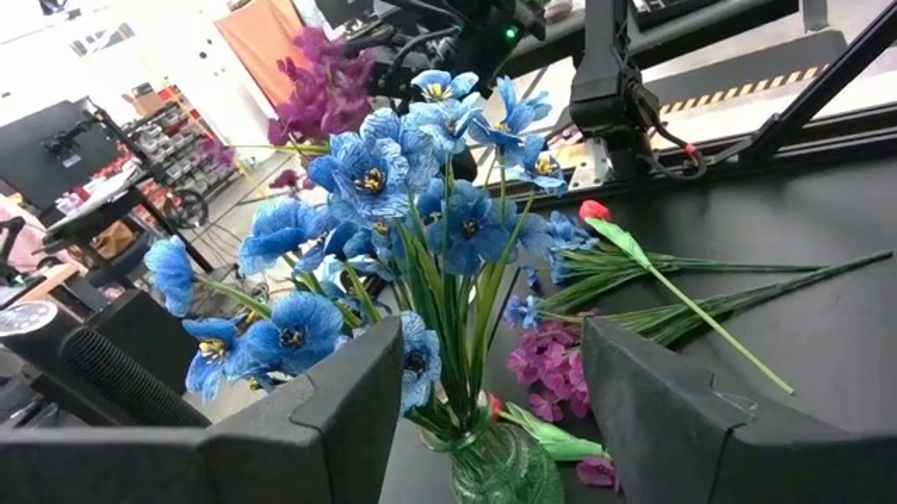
Along the direction of approach, how far does the green vase at pixel (502, 466) lie ahead of the tips (centimetres)? Number only.
12.5
Say whether the arm needs to shift left or right to align with the green vase at pixel (502, 466).
right
To have my jaws aim straight at the green vase at pixel (502, 466), which way in my camera view: up or down?
down
